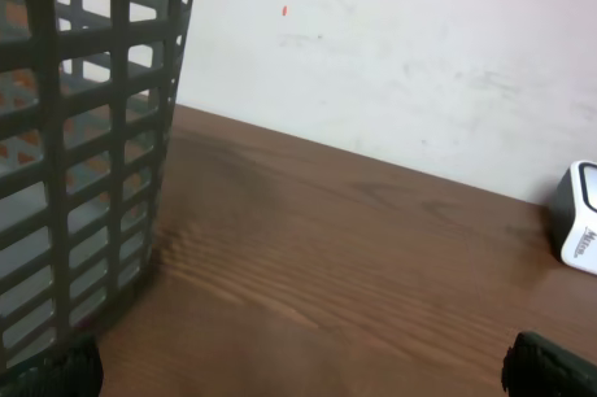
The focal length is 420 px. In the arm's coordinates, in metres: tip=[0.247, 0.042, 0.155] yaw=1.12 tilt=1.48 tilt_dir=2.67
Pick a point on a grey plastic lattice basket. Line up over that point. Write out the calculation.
Grey plastic lattice basket: pixel (33, 57)
Where the gripper would land: below the picture
Offset right in the picture ≈ -0.096 m
Offset up in the picture ≈ 0.078 m
Picture right, in the arm's axes = (cos(yaw), sin(yaw)) = (cos(1.12), sin(1.12)) = (0.436, 0.900)
Picture up, in the arm's axes = (-sin(yaw), cos(yaw)) = (-0.900, 0.436)
Move = offset right × picture right + offset up × picture up = -0.096 × (0.436, 0.900) + 0.078 × (-0.900, 0.436) = (-0.112, -0.052) m
Goal = tip + move = (0.247, 0.042) + (-0.112, -0.052) = (0.135, -0.010) m
Distance to move = √((-0.112)² + (-0.052)²) = 0.123 m
Lined up to begin with (within 0.02 m)? 0.123 ≥ 0.02, so no
